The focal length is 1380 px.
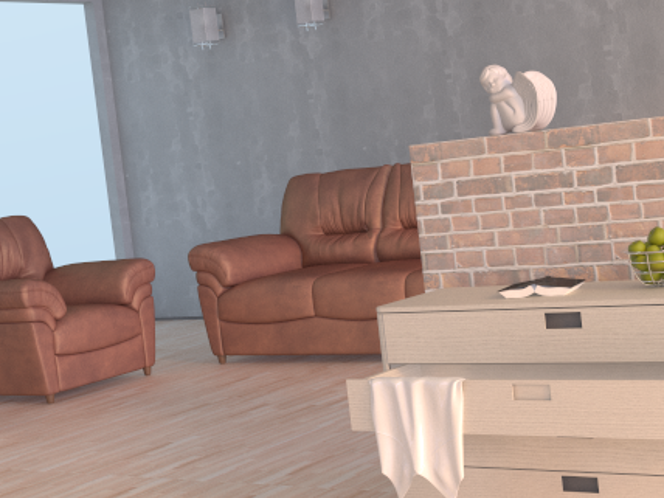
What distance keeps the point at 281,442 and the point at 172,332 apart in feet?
13.3

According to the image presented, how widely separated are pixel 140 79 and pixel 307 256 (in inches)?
108

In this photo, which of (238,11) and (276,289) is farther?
(238,11)

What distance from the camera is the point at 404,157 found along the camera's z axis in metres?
8.63

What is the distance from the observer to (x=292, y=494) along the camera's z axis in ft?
14.4

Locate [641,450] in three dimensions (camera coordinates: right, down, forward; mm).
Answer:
(782, 510, 3468)

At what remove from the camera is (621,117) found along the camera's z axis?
7.76 meters

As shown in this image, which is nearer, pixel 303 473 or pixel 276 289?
pixel 303 473

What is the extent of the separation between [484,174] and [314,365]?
3027 mm

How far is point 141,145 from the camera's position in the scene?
9.91m

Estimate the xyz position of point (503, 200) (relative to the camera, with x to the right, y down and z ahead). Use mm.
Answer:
(515, -144, 4126)

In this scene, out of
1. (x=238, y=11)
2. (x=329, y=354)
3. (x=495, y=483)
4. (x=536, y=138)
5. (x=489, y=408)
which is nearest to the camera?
(x=489, y=408)

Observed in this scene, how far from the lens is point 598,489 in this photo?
359cm

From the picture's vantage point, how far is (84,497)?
4.67 meters

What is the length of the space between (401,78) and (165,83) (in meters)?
1.97

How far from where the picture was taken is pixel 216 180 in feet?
31.3

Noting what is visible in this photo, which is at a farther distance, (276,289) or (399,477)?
(276,289)

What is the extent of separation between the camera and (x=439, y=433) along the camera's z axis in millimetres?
3561

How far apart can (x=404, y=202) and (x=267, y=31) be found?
7.32ft

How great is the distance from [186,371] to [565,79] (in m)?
2.74

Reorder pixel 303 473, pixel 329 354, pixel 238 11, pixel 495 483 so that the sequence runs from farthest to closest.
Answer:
pixel 238 11 → pixel 329 354 → pixel 303 473 → pixel 495 483

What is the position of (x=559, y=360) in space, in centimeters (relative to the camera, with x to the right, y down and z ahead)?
(59, 29, 357)

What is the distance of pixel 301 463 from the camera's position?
480 cm
